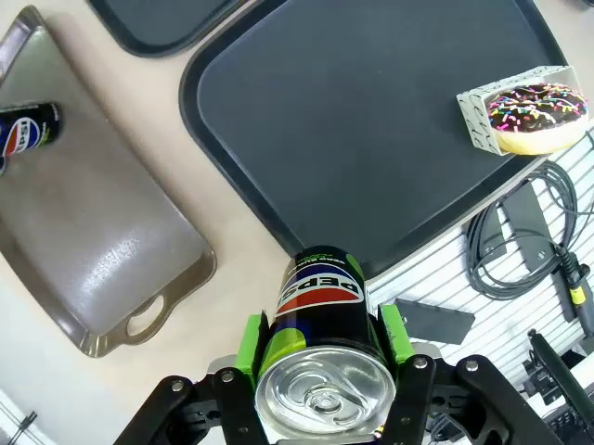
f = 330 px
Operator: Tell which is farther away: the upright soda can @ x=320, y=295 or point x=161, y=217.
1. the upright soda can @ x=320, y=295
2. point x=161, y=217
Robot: 2
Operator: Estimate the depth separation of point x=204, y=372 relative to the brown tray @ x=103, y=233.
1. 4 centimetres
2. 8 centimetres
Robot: 2
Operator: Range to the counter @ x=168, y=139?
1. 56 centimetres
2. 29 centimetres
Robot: 2
